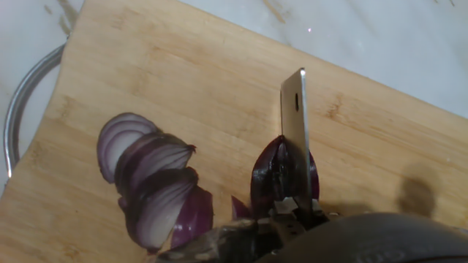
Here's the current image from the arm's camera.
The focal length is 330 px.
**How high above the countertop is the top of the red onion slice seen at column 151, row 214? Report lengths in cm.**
5.0 centimeters

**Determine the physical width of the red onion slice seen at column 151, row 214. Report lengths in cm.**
3.2 centimeters

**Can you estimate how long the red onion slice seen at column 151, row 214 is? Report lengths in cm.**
5.3 centimeters

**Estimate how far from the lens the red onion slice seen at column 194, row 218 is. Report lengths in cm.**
23.1 centimeters

